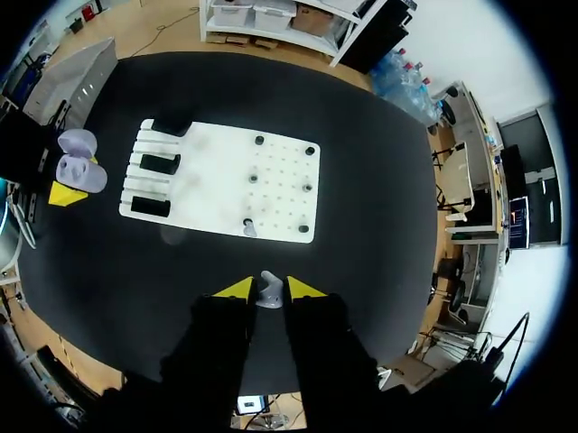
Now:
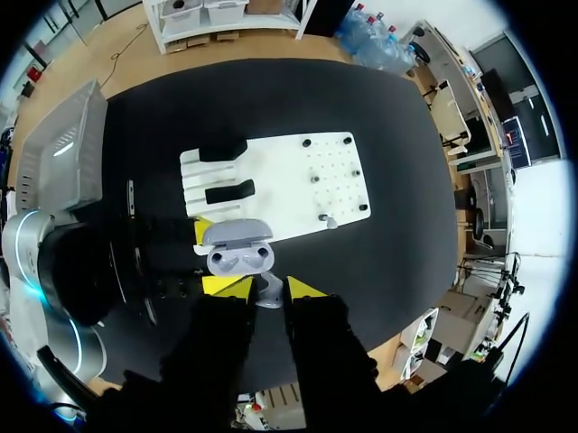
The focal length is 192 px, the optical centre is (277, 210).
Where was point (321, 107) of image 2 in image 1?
[296, 113]
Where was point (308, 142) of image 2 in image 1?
[260, 139]
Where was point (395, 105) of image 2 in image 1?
[390, 136]
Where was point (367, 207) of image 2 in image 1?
[308, 230]
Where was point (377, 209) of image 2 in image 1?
[326, 239]
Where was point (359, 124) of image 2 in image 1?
[338, 143]
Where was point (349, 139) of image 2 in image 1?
[313, 150]
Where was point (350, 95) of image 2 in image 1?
[337, 110]
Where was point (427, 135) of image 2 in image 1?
[421, 182]
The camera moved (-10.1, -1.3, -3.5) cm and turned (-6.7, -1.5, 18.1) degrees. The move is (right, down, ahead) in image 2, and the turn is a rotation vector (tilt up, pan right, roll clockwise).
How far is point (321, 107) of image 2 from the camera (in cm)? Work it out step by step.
Same point in image 1: (296, 113)
Lens distortion: too large to triangulate
Depth ≈ 31.1 cm
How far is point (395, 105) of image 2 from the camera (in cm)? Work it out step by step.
Same point in image 1: (390, 136)
Lens distortion: too large to triangulate
Depth ≈ 35.4 cm
